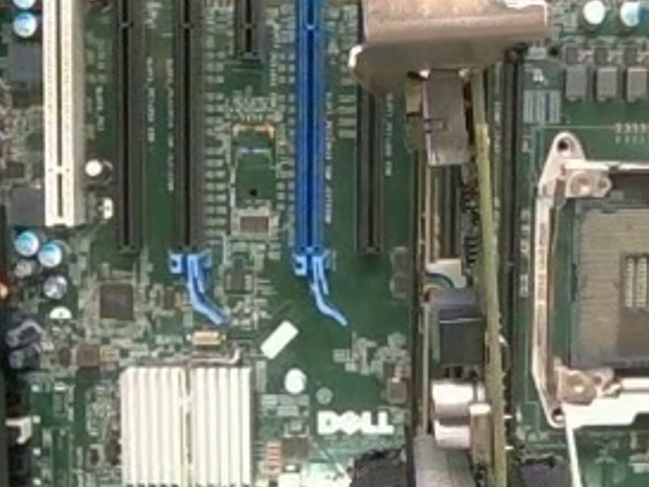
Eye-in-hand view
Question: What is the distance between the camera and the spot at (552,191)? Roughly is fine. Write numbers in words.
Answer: Twelve inches.

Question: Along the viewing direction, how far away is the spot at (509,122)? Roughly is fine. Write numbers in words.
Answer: Twelve inches.

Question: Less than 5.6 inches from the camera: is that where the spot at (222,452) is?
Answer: No.

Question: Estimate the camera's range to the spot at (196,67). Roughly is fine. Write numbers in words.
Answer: Twelve inches.

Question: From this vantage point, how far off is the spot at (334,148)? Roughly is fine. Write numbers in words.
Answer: Twelve inches.

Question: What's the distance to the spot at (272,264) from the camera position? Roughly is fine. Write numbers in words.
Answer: Thirteen inches.

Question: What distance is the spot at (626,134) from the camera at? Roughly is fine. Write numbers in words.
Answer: Twelve inches.

